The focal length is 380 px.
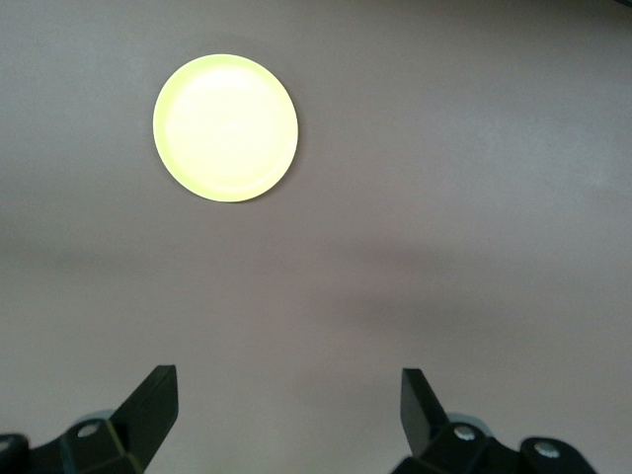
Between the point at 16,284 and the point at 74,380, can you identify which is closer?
the point at 16,284

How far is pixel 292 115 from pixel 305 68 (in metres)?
0.064

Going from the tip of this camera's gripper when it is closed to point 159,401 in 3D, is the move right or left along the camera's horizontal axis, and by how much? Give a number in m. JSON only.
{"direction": "left", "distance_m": 0.045}

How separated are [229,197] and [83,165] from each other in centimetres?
19.8

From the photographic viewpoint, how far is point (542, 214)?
56.7 centimetres

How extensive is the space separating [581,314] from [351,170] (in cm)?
43.9

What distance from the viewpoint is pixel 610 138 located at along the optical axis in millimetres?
550

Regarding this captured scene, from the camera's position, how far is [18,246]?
0.523 m

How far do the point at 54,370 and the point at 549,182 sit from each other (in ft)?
2.578

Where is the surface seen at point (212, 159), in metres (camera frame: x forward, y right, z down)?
(0.513, -0.142, -0.106)

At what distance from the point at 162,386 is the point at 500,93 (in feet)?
1.830

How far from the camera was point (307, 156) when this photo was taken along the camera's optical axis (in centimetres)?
52.5

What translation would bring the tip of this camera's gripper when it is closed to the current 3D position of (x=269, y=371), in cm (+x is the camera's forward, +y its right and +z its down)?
(42.7, -6.6, 14.7)

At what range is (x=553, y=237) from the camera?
57.6 cm

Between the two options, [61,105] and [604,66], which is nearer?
[61,105]

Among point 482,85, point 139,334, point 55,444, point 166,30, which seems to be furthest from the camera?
point 139,334

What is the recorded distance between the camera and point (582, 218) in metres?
0.573

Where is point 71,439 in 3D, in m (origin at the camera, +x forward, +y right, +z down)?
(0.101, -0.066, 0.054)

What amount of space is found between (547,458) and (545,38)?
589mm

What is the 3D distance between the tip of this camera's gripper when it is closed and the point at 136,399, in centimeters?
6.4

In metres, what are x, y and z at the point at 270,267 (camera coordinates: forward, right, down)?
(0.555, -0.070, 0.041)

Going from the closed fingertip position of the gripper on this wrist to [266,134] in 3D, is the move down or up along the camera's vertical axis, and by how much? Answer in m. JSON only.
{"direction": "up", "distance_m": 0.198}

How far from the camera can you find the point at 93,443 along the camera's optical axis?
0.101m

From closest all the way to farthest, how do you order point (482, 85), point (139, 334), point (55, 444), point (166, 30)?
point (55, 444), point (166, 30), point (482, 85), point (139, 334)

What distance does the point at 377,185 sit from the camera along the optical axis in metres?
0.541

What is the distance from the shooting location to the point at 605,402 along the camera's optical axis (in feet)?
2.113

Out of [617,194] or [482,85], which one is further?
[617,194]
